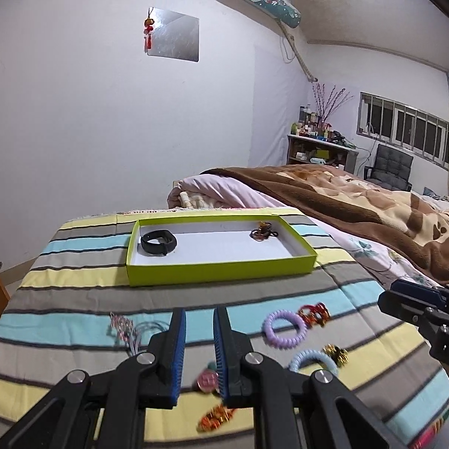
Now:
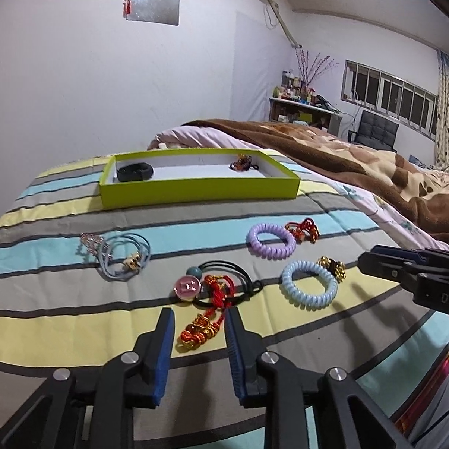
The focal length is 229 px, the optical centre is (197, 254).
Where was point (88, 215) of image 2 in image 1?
[115, 291]
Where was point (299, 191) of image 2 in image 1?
[316, 263]
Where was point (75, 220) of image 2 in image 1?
[103, 295]
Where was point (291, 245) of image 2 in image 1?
[301, 334]
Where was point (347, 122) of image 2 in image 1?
[363, 157]
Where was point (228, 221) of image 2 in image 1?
[247, 306]
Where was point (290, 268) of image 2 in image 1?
[297, 359]
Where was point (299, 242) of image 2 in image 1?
[309, 327]
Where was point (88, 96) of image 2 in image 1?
[111, 133]
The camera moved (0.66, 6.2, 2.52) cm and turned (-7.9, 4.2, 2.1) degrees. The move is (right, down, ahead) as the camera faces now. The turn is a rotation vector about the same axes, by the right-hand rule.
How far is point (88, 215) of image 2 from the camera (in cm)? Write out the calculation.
Match in image 1: (115, 291)
Lens distortion: too large to triangulate
Estimated depth ≈ 25.9 cm
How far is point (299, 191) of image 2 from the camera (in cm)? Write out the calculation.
Match in image 1: (316, 263)
Lens distortion: too large to triangulate
Estimated depth ≈ 33.9 cm
